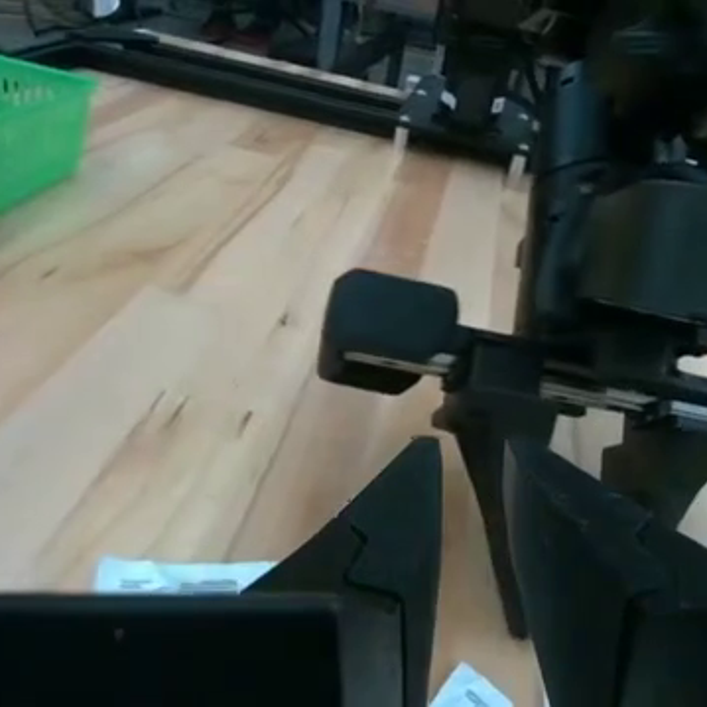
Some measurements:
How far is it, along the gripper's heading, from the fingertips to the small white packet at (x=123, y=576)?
Around 2.4 inches to go.
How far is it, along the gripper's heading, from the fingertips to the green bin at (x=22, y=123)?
Around 10.1 inches to go.
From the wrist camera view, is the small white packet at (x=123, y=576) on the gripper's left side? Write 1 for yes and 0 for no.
1
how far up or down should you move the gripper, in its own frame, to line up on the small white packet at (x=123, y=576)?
Move the gripper 2.8 inches down.
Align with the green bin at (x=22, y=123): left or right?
From what I can see, left.
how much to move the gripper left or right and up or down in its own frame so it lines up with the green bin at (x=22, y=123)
The gripper should go 8.6 inches left and 2.3 inches up.
